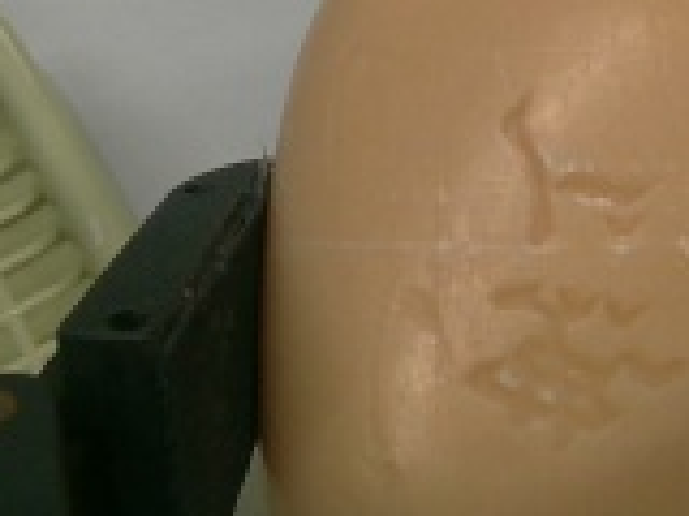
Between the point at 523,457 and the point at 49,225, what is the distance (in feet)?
0.431

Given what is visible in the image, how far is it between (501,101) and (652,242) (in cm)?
1.8

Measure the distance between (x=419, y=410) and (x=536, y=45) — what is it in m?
0.033

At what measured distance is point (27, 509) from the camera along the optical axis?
6.1 cm

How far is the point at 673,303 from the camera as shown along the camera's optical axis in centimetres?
7.3

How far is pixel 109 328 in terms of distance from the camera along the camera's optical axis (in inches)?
2.79

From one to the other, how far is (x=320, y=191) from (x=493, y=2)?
2.3cm

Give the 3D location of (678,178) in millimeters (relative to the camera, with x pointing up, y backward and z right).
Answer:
(7, -76, 28)

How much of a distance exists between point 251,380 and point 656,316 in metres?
0.036

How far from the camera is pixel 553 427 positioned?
7.1cm

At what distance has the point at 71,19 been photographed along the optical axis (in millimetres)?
221

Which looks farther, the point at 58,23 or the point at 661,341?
the point at 58,23

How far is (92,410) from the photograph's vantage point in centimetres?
7.0

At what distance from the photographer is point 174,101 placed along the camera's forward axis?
0.210m

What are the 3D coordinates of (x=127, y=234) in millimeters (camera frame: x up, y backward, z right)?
(4, -165, -36)

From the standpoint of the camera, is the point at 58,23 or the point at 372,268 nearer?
the point at 372,268

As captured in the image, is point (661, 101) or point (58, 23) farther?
point (58, 23)

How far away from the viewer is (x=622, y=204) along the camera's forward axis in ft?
0.248

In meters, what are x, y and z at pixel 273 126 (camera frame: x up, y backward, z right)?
(0.029, -0.206, -0.015)

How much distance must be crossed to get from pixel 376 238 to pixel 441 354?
0.011 m

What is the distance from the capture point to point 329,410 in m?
0.077
